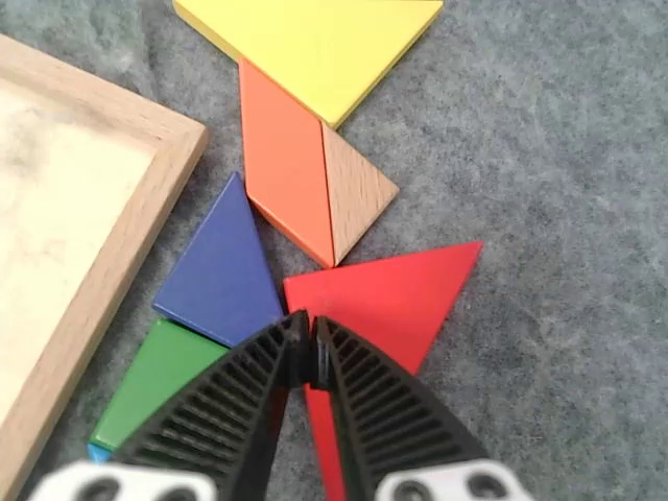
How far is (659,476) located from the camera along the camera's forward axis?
155mm

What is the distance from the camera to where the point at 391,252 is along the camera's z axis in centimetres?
15.9

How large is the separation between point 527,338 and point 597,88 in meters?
0.11

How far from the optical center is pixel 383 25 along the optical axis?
0.560ft

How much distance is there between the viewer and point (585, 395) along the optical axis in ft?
0.52

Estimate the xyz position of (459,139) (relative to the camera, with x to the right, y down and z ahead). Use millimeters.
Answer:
(48, -39, 174)

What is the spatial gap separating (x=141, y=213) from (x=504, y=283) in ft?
0.39

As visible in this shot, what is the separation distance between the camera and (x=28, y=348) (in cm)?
13.1

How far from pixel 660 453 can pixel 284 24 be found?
0.19 metres

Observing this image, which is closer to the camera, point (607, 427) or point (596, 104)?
point (607, 427)

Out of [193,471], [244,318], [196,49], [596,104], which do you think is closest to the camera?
[193,471]

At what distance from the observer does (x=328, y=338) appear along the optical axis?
0.386 ft

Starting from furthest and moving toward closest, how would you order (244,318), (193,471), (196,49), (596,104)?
1. (596,104)
2. (196,49)
3. (244,318)
4. (193,471)

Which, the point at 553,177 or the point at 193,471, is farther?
the point at 553,177

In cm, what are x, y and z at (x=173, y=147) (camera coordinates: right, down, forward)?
(-4.7, -2.9, 14.2)

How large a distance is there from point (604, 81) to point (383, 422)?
174 mm

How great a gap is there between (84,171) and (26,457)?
0.08m

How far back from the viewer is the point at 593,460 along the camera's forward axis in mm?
152

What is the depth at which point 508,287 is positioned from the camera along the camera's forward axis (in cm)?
16.3

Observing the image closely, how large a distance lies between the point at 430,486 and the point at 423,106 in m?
0.14

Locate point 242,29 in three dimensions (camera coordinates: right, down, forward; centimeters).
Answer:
(-2.9, -7.2, 15.9)

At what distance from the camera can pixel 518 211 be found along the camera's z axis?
6.72 inches

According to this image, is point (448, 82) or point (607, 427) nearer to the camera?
point (607, 427)
